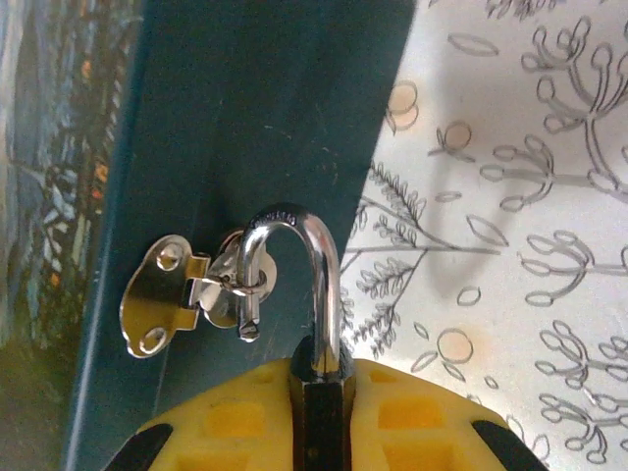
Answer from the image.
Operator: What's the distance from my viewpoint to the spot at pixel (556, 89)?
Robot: 3.4in.
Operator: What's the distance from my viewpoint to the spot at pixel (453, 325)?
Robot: 3.9in.
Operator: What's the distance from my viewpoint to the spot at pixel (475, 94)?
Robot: 3.8in.
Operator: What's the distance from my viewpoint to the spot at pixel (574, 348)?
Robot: 3.3in.
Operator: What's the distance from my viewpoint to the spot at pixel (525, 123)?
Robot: 3.6in.
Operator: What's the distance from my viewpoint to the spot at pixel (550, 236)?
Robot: 3.4in.
